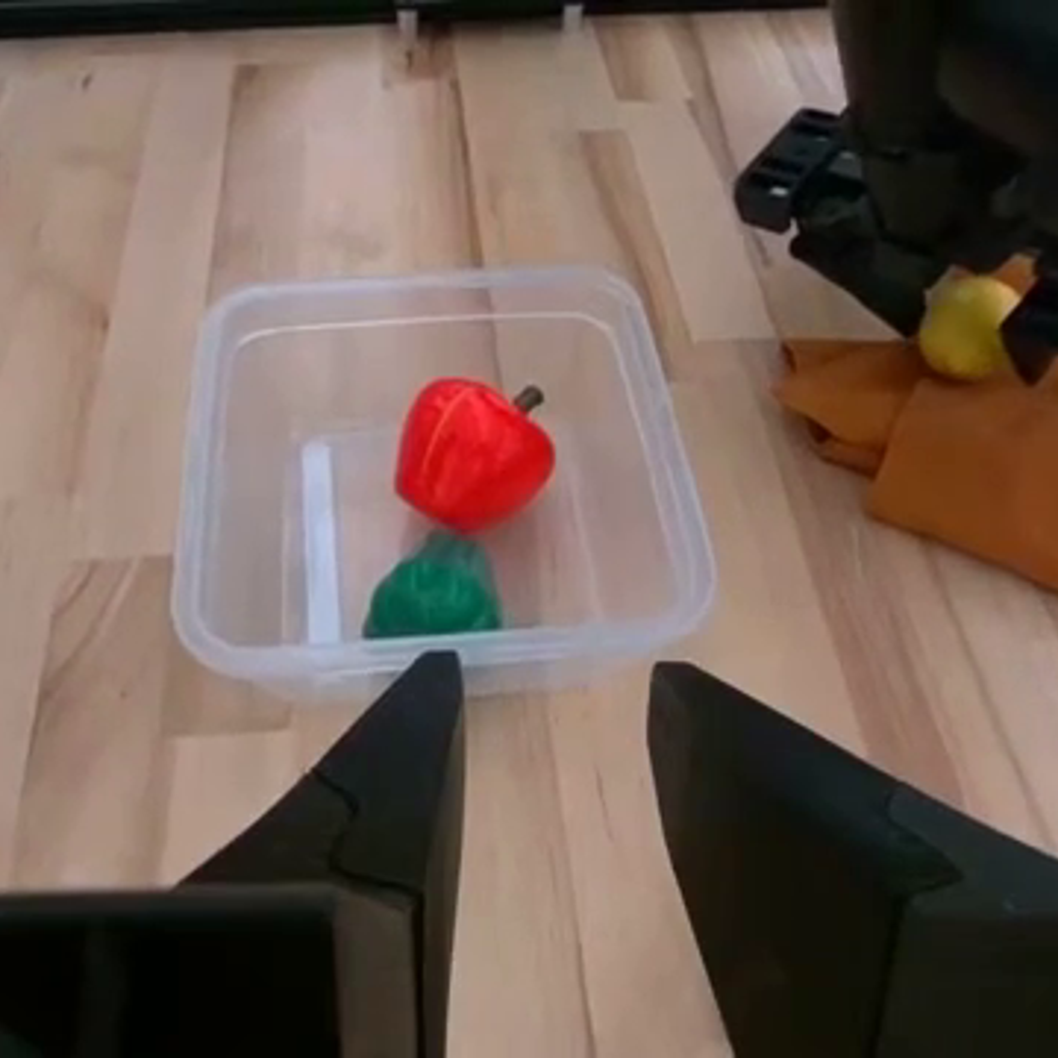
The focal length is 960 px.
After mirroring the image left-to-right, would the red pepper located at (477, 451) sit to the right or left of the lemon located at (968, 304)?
right

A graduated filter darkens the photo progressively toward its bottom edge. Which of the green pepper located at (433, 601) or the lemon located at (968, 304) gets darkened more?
the green pepper

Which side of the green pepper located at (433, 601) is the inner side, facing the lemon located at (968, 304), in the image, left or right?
right

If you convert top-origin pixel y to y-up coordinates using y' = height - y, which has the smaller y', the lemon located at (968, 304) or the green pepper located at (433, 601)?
the green pepper

